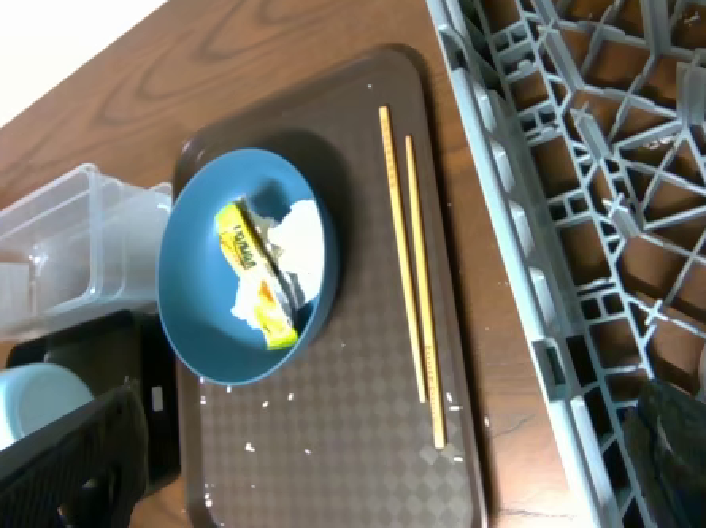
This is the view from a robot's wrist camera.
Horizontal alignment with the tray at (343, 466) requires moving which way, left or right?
left
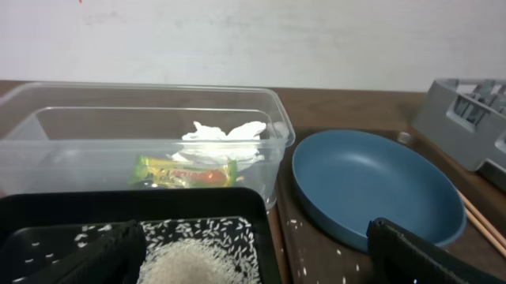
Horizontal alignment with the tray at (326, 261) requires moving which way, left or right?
right
